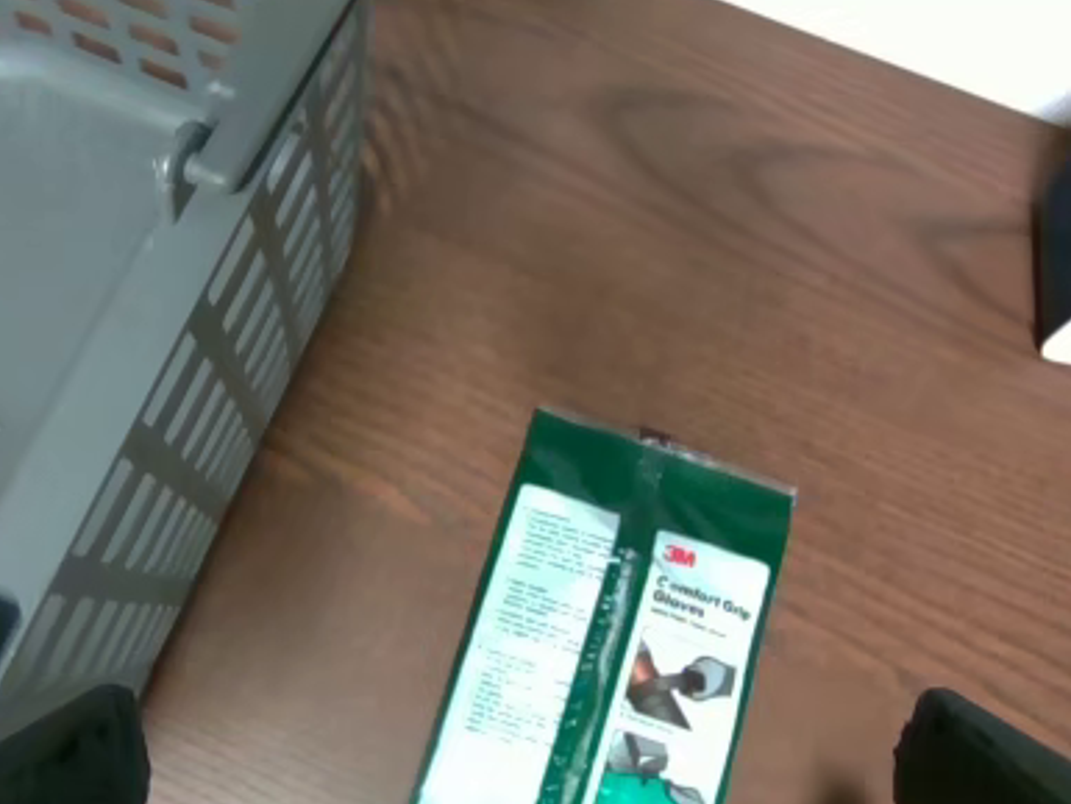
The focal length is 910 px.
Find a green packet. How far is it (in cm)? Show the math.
Position in the image: (568, 797)
Endpoints: (457, 659), (735, 747)
Apparent span = sqrt((735 - 457)^2 + (747 - 659)^2) = 292 px
Real span ≈ 13.6 cm
Depth = focal length * real span / apparent span = 910 * 13.6 / 292 = 42.4 cm
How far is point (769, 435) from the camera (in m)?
0.469
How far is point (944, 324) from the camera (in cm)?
49.5
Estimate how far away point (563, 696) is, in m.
0.416
